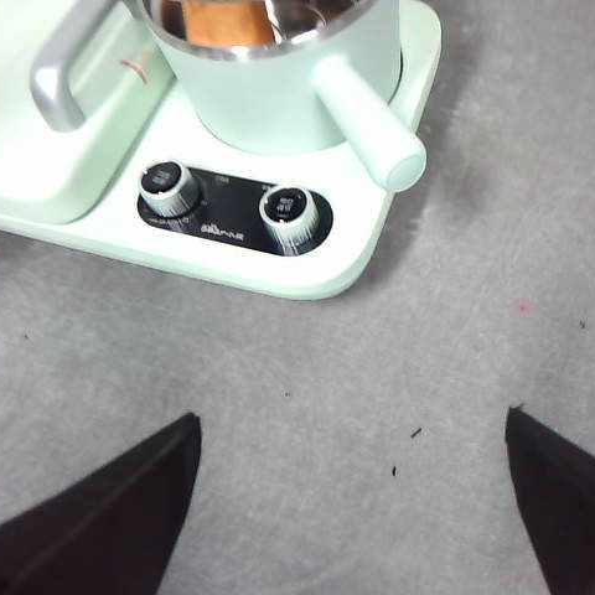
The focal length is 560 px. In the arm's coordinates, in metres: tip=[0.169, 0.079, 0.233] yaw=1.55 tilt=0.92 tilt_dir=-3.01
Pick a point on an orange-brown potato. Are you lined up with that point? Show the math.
Orange-brown potato: pixel (223, 19)
Going straight down, the gripper lands at: (427, 549)
Gap right in the picture ~ -0.090 m
Gap up in the picture ~ 0.267 m
Picture right, in the arm's axes = (cos(yaw), sin(yaw)) = (cos(1.55), sin(1.55)) = (0.021, 1.000)
Picture up, in the arm's axes = (-sin(yaw), cos(yaw)) = (-1.000, 0.021)
Move = gap right * picture right + gap up * picture up = -0.090 * (0.021, 1.000) + 0.267 * (-1.000, 0.021) = (-0.269, -0.084) m
New position = tip + move = (0.169, 0.079) + (-0.269, -0.084) = (-0.100, -0.005) m
Length of the move = sqrt((-0.269)**2 + (-0.084)**2) = 0.282 m
Lined up (within 0.02 m)? 0.282 >= 0.02, so no
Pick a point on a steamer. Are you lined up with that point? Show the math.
Steamer: pixel (284, 92)
Going straight down, the gripper lands at: (427, 549)
Gap right in the picture ~ -0.058 m
Gap up in the picture ~ 0.227 m
Picture right, in the arm's axes = (cos(yaw), sin(yaw)) = (cos(1.55), sin(1.55)) = (0.021, 1.000)
Picture up, in the arm's axes = (-sin(yaw), cos(yaw)) = (-1.000, 0.021)
Move = gap right * picture right + gap up * picture up = -0.058 * (0.021, 1.000) + 0.227 * (-1.000, 0.021) = (-0.228, -0.053) m
New position = tip + move = (0.169, 0.079) + (-0.228, -0.053) = (-0.059, 0.026) m
Length of the move = sqrt((-0.228)**2 + (-0.053)**2) = 0.234 m
Lined up (within 0.02 m)? 0.234 >= 0.02, so no
